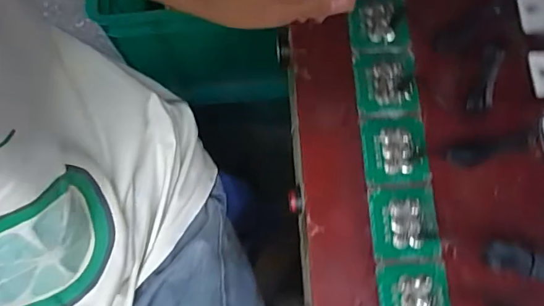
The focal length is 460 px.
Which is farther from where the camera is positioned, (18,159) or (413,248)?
(413,248)

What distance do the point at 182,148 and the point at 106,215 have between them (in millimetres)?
114

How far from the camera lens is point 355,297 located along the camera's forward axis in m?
0.422

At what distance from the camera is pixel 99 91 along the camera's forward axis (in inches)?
16.97

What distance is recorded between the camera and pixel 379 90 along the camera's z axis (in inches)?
18.51

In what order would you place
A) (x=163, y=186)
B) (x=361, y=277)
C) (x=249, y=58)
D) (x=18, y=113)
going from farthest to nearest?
(x=249, y=58)
(x=163, y=186)
(x=361, y=277)
(x=18, y=113)

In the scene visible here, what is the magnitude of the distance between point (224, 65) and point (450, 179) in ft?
1.562

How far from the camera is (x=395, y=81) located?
1.525 feet

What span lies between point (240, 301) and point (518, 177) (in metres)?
0.312

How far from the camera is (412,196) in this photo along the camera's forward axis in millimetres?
443

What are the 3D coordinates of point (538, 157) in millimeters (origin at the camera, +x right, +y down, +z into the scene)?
(266, 5, 460)

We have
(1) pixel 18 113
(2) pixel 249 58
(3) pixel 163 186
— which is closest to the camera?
(1) pixel 18 113

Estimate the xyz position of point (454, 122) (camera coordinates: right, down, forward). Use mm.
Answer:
(178, -30, 453)

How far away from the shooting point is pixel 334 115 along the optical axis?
0.465 metres

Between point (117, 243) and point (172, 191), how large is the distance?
80 millimetres

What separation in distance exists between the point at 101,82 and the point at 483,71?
362mm

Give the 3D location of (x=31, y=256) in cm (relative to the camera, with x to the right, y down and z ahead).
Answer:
(-18.7, 8.1, 35.9)

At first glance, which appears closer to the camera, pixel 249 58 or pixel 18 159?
pixel 18 159

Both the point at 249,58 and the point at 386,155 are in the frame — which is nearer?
the point at 386,155

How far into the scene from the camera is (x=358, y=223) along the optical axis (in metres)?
0.438

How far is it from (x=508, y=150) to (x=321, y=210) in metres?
0.178

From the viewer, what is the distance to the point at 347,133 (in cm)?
45.8

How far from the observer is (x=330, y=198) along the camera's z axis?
0.447 meters
